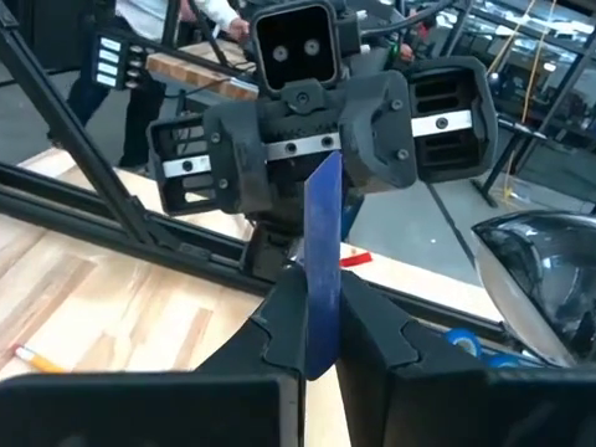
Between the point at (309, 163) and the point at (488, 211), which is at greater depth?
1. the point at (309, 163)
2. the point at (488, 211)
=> 2
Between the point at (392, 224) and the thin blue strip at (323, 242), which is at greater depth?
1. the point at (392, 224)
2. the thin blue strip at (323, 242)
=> 1
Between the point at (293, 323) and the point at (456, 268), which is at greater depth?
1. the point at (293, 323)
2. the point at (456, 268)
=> 2
